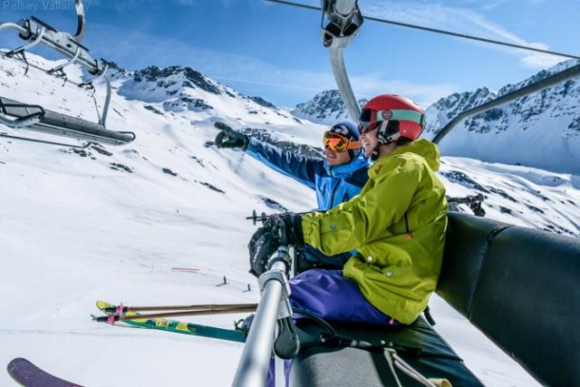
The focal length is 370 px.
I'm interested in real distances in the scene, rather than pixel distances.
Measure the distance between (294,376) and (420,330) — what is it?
1020 millimetres

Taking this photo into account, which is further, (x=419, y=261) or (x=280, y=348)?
(x=419, y=261)

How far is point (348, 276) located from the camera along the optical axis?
2.32 meters

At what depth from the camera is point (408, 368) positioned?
1.54 m

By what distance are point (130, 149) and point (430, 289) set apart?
68.8m

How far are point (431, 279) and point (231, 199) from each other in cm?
5618

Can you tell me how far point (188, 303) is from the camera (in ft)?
23.8

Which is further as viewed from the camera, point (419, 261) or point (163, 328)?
point (163, 328)

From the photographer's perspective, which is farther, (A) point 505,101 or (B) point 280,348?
(A) point 505,101

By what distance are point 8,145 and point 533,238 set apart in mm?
56986

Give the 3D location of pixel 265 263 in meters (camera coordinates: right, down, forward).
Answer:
(-0.15, 0.43, 2.28)

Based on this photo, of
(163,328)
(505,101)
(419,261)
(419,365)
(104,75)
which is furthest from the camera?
(104,75)

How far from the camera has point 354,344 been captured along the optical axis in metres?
1.78

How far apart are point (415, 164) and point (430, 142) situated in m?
0.53

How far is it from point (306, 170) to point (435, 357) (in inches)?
137

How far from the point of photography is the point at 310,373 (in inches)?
59.6

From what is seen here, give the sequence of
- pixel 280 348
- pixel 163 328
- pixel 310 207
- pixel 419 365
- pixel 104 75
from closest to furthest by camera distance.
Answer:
pixel 280 348 < pixel 419 365 < pixel 163 328 < pixel 104 75 < pixel 310 207

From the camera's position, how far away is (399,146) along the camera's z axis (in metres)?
2.57

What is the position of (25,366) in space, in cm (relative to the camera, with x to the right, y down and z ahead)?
(-249, 163, 346)

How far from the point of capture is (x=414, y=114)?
8.57ft

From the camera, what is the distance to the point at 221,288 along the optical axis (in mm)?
9891

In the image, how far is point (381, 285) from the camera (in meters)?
2.08

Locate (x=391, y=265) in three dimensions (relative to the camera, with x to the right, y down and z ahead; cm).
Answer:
(57, 41, 208)
